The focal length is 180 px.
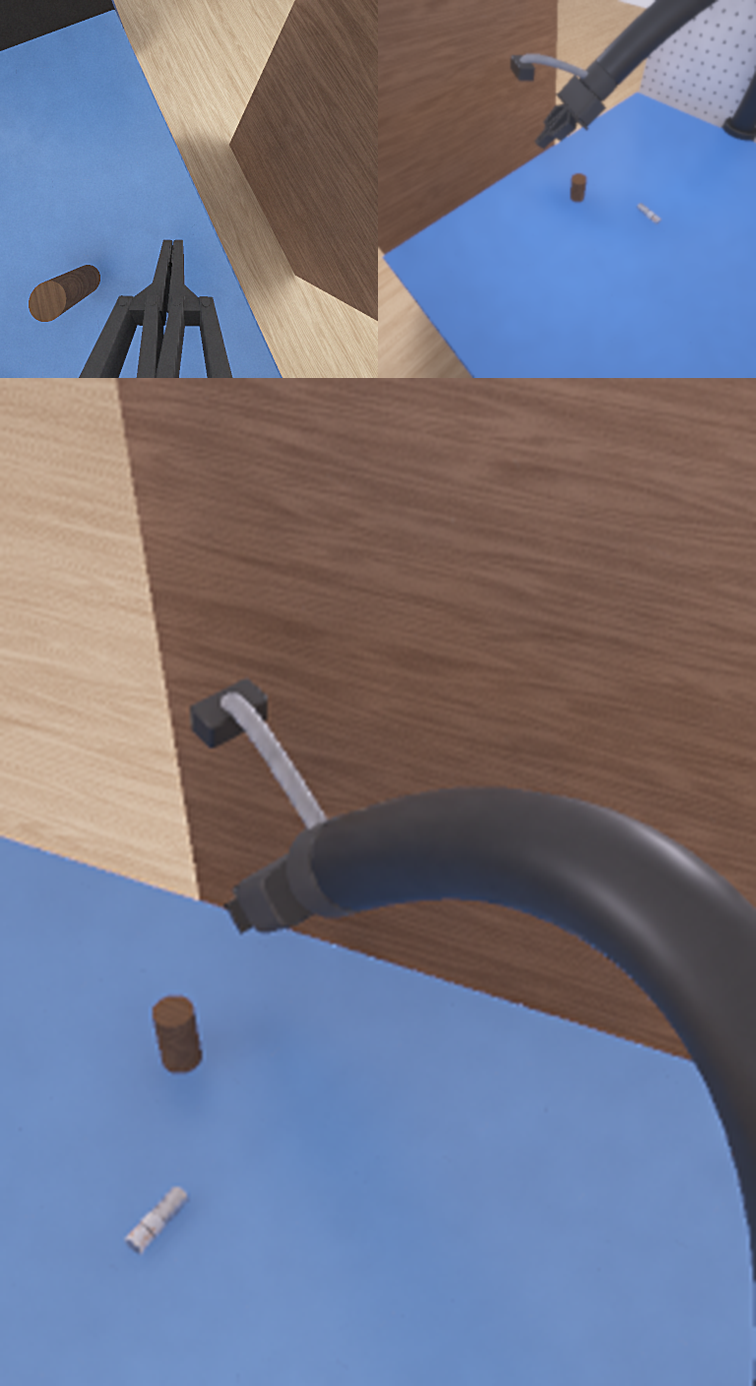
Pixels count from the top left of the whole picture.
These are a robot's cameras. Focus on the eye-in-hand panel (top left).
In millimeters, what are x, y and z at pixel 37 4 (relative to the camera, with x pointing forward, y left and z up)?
(357, 293, 359)

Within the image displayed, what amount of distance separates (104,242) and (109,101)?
175 millimetres

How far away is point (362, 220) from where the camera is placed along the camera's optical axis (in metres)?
0.438

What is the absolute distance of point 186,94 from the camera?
1.172 m

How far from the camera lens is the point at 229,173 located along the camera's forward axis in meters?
1.077

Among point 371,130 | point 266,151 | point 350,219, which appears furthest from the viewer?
point 266,151

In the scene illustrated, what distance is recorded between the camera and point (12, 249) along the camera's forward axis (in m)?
0.209

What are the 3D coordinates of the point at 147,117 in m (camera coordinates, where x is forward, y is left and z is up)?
(0.230, 0.053, 0.091)

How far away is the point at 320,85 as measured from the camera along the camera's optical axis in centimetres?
39.8

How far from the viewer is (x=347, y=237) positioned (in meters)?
0.505

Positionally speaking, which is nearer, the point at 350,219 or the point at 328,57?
the point at 328,57

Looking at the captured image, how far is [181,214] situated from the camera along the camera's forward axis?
209 millimetres

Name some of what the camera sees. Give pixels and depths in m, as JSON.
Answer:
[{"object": "cylinder", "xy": [62, 292], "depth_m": 0.149}]

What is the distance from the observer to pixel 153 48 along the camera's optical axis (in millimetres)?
1234

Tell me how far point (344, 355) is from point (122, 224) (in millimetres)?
1366

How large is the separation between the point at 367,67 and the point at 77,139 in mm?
475

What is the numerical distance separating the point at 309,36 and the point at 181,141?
0.802 m

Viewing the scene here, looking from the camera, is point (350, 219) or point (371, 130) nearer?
point (371, 130)
